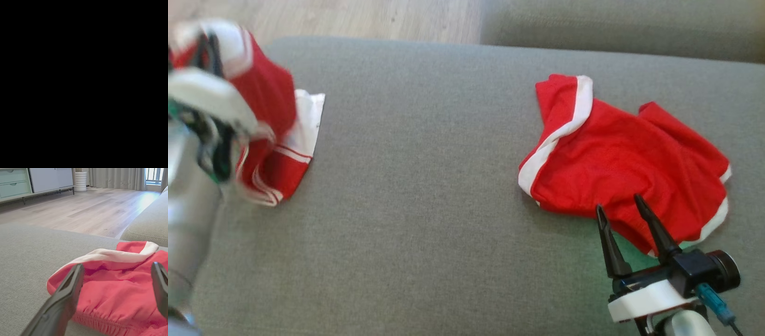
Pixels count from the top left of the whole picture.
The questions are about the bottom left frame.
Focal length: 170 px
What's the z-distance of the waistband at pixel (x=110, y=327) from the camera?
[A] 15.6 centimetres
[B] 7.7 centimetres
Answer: [A]
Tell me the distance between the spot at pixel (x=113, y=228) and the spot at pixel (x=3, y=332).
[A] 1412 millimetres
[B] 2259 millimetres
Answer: [A]
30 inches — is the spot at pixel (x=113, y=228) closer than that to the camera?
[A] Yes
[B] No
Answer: [B]
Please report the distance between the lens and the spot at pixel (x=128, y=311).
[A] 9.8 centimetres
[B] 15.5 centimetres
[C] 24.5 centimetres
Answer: [B]
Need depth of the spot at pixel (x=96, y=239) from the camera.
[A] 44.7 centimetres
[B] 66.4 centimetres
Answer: [A]
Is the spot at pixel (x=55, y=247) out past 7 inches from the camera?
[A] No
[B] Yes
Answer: [B]
